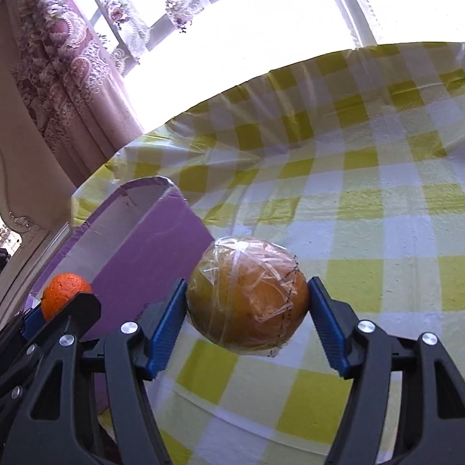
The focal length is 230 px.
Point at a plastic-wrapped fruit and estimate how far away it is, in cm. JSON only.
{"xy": [248, 295], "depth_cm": 9.5}
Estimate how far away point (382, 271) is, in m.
0.186
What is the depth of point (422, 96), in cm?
26.6
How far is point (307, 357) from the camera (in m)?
0.162
